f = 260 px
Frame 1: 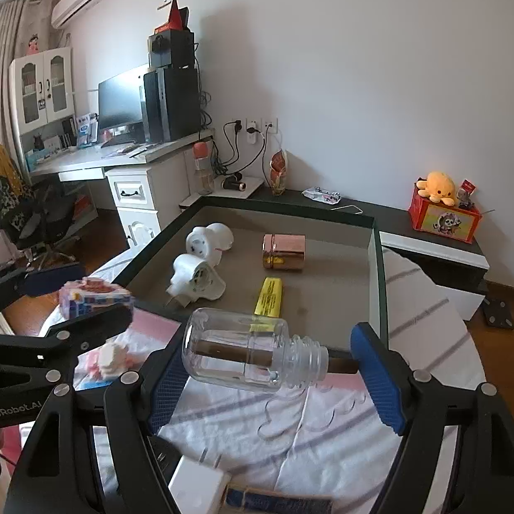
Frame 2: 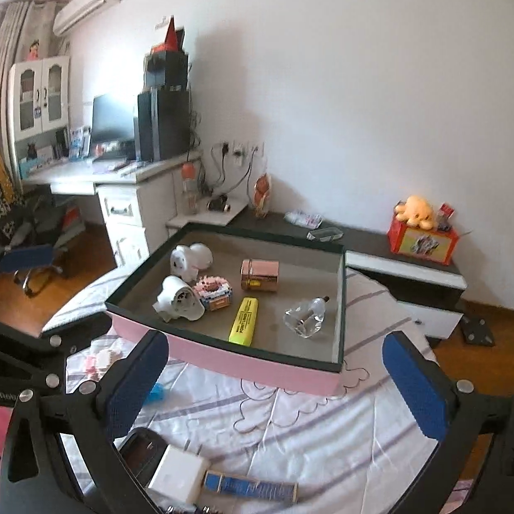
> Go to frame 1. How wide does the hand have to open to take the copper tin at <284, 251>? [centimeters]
5.1
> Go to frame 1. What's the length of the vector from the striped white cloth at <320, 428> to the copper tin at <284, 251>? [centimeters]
20.1
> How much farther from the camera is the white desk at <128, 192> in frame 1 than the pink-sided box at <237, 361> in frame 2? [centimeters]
75.2
